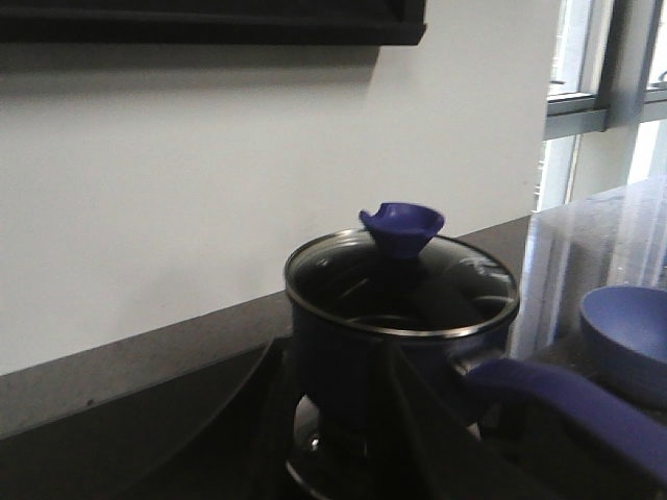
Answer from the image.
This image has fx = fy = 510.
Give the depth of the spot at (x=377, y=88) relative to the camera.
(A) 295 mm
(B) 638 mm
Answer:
(B) 638 mm
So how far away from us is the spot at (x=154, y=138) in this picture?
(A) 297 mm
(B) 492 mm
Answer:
(B) 492 mm
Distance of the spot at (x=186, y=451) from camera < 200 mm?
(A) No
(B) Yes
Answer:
(B) Yes
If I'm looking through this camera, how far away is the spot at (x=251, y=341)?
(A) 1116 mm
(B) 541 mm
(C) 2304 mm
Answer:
(B) 541 mm
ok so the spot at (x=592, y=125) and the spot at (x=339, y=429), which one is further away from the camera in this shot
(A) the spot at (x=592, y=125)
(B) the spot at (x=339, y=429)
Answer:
(A) the spot at (x=592, y=125)
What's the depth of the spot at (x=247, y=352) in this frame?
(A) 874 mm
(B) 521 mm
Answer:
(B) 521 mm
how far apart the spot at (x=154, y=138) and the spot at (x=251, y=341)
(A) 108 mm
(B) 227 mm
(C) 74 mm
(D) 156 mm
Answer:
(B) 227 mm
